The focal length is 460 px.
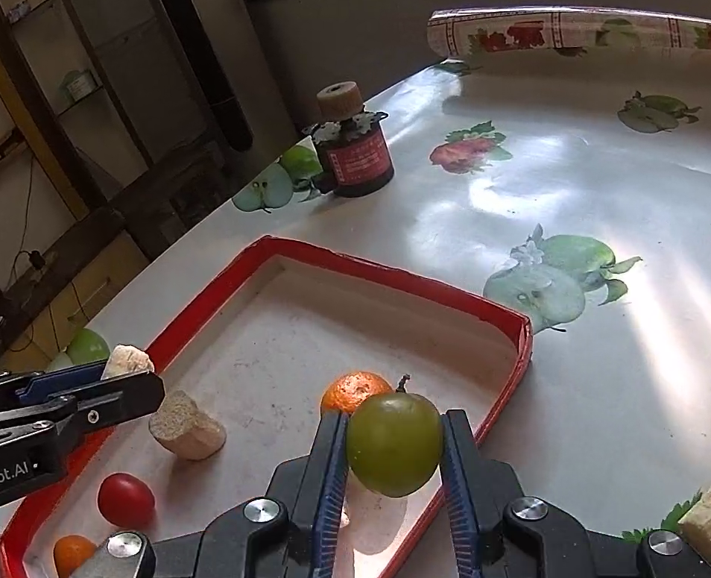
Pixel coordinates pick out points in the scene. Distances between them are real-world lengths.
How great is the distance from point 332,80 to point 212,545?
2.02m

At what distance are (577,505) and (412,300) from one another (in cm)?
14.1

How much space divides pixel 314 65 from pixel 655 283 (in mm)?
1918

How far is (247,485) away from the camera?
0.22m

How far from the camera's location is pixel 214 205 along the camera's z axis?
5.918 ft

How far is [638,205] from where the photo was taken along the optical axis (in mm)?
271

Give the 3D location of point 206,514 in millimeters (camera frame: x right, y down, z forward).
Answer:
(-80, 117, 211)

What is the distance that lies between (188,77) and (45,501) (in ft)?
6.37

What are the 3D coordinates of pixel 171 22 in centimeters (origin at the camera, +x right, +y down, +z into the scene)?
(-75.2, -106.3, 150.9)

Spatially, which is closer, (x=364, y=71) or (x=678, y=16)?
(x=678, y=16)

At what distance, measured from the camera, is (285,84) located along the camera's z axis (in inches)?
80.32

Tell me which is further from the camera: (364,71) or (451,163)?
(364,71)

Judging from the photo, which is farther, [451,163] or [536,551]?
[451,163]

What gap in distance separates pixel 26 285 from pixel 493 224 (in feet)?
6.52

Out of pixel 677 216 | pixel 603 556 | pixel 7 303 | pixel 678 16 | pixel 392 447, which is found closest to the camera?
pixel 603 556

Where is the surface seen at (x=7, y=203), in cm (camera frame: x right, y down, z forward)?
(-152.8, -38.0, 155.2)

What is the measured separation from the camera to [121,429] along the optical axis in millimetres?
267

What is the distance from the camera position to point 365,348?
0.26 meters

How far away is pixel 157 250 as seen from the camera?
1.68 metres

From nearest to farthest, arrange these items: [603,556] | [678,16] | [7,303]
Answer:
1. [603,556]
2. [678,16]
3. [7,303]

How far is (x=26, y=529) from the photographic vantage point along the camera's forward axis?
213 mm

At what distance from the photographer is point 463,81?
49.6cm

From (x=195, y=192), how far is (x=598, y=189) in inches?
61.92
